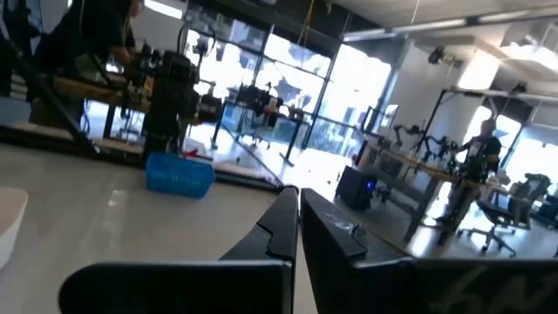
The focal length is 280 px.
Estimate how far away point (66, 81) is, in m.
1.496
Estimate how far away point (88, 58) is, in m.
1.665
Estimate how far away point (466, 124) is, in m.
4.078
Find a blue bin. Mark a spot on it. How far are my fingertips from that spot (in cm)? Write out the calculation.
Where the fingertips would meet: at (304, 202), depth ~ 10.9 cm
Blue bin: at (179, 175), depth ~ 62.0 cm
Forward = object depth - fingertip depth = 62.0 - 10.9 = 51.1 cm
Right of the fingertips ~ -22.5 cm
Down from the fingertips ~ 2.9 cm
Straight-line distance = sqrt(forward**2 + right**2 + down**2) = sqrt(51.1**2 + (-22.5)**2 + 2.9**2) = 55.9 cm
